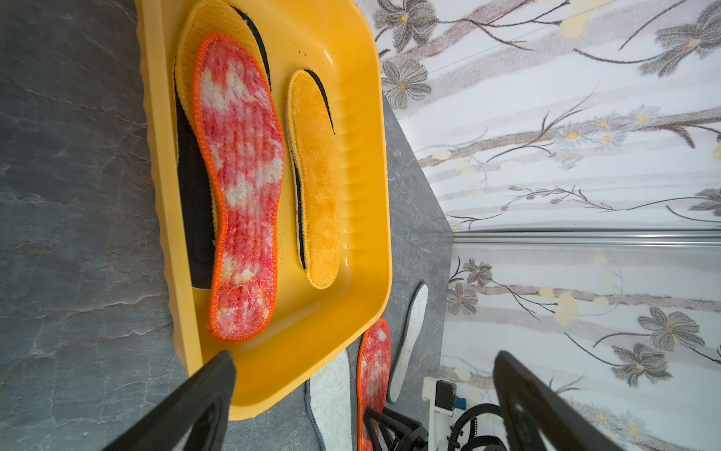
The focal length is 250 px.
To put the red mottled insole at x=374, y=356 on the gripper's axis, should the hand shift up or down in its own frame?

down

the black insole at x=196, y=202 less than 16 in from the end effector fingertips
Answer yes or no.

Yes

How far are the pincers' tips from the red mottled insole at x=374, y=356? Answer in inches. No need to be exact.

14

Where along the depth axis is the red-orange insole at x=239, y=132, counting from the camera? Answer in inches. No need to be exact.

8

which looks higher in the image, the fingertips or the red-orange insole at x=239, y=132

The red-orange insole at x=239, y=132

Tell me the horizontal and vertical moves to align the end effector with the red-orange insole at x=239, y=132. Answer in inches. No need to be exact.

4 to the left; 2 up

